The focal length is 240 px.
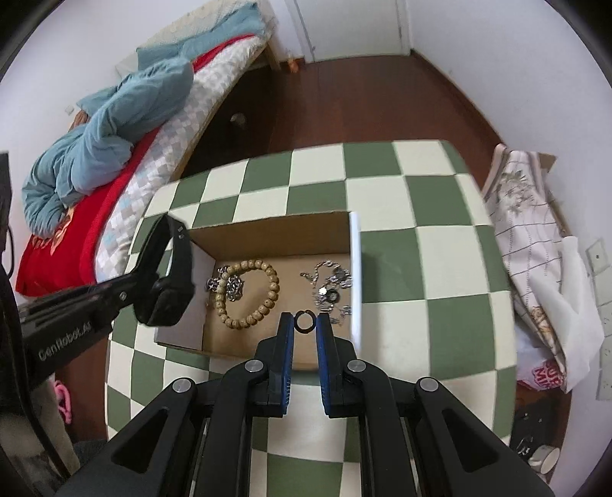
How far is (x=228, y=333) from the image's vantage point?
24.0cm

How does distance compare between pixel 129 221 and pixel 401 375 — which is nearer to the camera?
pixel 401 375

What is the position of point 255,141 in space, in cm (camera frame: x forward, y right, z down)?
(111.8, -25.8, -62.5)

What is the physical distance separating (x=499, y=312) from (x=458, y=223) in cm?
11.1

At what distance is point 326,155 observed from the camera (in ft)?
1.034

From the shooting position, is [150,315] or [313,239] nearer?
[150,315]

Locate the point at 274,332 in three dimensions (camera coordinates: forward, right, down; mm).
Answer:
(229, -31, 74)

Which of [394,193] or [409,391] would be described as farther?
[394,193]

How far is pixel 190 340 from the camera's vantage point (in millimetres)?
224

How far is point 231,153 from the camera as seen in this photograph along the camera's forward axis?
112.5 cm

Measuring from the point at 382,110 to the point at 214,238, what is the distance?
3.920 ft

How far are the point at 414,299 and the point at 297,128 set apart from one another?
3.719ft

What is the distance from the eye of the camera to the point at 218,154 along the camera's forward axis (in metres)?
1.156

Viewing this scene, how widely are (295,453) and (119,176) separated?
64.9cm

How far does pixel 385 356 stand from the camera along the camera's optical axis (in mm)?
195

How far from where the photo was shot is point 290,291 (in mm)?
243

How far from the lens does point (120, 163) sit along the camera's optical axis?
0.410 metres

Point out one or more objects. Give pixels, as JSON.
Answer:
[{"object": "small black ring", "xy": [305, 330]}, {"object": "wooden bead bracelet", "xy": [249, 294]}]
